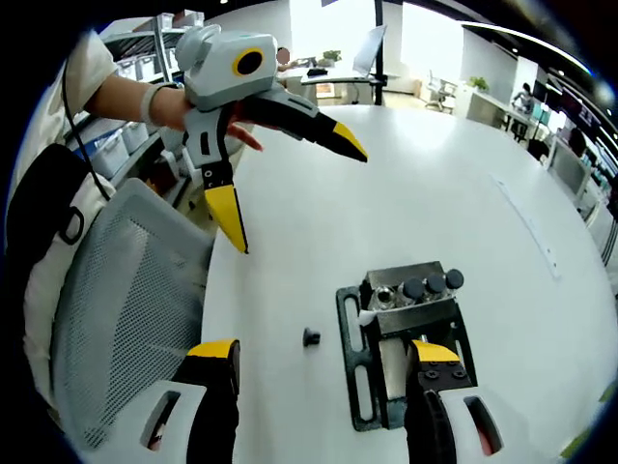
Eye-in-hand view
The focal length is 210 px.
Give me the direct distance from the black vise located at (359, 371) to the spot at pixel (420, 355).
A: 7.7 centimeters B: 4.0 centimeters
A
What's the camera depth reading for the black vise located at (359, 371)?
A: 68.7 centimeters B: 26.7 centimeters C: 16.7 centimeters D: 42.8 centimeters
C
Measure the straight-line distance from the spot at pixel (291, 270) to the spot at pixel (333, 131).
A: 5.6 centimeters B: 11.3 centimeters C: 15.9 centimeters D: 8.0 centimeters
C
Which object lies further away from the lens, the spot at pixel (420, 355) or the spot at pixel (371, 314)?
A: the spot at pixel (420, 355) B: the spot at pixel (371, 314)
B
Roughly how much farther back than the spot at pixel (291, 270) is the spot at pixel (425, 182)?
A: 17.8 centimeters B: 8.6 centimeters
B
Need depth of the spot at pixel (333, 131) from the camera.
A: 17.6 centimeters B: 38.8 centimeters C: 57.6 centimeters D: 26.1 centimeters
A
